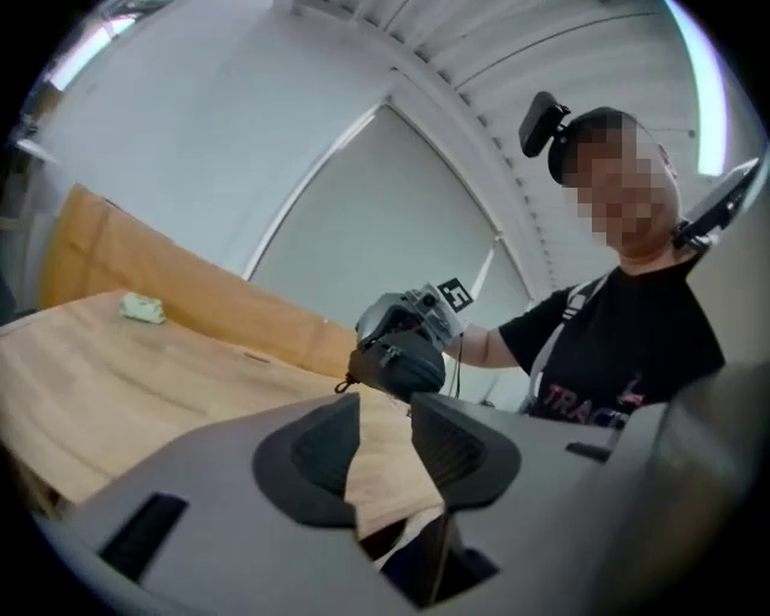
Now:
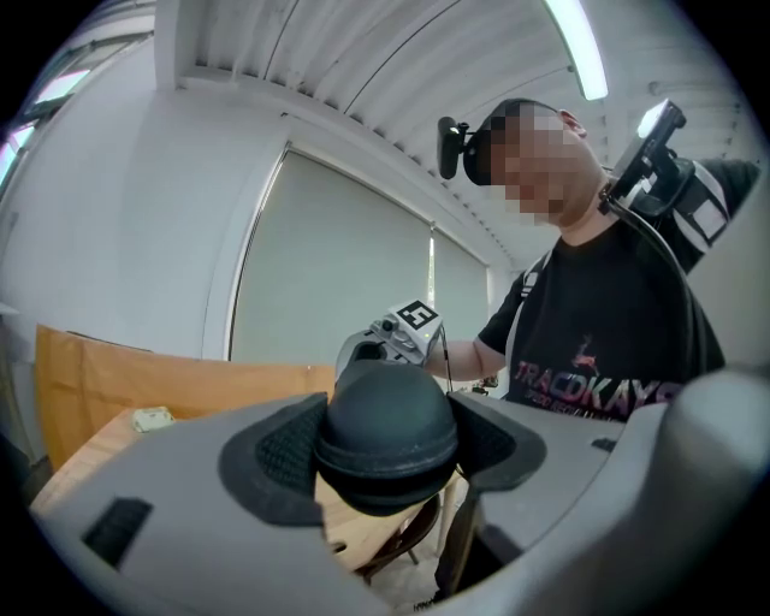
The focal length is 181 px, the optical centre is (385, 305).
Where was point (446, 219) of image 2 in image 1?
[515, 235]
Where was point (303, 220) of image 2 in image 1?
[377, 175]
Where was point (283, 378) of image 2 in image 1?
[295, 322]
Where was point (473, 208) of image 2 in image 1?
[544, 235]
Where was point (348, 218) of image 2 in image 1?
[421, 192]
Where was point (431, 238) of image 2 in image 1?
[492, 249]
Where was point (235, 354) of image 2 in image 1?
[256, 278]
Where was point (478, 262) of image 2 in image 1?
[525, 293]
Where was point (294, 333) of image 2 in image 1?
[324, 283]
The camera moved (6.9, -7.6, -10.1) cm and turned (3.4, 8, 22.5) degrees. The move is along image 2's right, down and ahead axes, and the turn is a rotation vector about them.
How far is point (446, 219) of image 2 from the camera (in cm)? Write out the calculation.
Same point in image 1: (515, 235)
Lens distortion: too large to triangulate
Depth ≈ 205.1 cm
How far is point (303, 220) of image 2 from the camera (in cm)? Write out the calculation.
Same point in image 1: (377, 175)
Lens distortion: too large to triangulate
Depth ≈ 113.0 cm
